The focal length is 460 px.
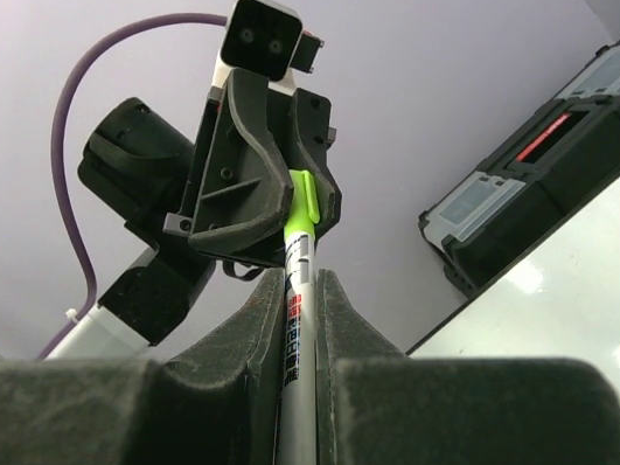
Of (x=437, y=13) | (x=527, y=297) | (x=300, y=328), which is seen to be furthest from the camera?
(x=437, y=13)

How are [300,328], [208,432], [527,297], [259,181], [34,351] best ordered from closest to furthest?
1. [208,432]
2. [300,328]
3. [259,181]
4. [527,297]
5. [34,351]

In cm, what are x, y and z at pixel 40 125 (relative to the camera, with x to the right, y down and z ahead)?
(-39.0, -15.5, 66.4)

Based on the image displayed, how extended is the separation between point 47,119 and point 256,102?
558 millimetres

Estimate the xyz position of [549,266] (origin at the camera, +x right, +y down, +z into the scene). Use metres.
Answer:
(0.246, 0.035, 0.462)

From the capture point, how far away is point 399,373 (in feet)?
0.114

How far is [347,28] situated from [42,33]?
0.430 m

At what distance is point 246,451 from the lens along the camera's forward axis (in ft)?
0.202

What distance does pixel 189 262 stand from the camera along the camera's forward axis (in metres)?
0.349

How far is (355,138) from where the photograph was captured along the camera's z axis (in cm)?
69.2

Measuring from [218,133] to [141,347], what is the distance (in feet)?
0.670

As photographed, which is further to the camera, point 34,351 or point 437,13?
point 34,351

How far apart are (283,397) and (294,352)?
1.1 centimetres

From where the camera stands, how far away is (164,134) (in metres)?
0.314

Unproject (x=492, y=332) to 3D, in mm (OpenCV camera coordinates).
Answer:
(188, 103, 467)

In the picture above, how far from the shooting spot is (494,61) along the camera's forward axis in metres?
0.680

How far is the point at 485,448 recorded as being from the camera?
3.1cm

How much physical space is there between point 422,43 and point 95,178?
0.531 metres

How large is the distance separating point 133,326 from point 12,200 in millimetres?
464

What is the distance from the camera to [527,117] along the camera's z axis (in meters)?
0.699

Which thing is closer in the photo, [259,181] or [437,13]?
[259,181]

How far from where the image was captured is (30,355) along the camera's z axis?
73.5 cm

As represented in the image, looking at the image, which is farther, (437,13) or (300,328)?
(437,13)
